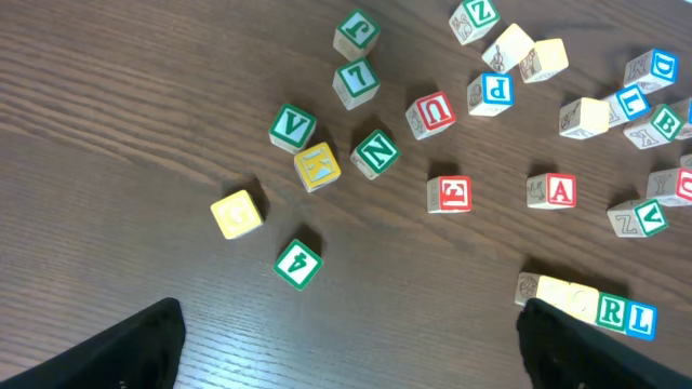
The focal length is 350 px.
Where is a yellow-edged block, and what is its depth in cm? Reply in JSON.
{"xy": [239, 217], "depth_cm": 27.6}
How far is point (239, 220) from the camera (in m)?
0.276
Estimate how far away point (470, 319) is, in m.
0.324
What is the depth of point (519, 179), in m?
0.348
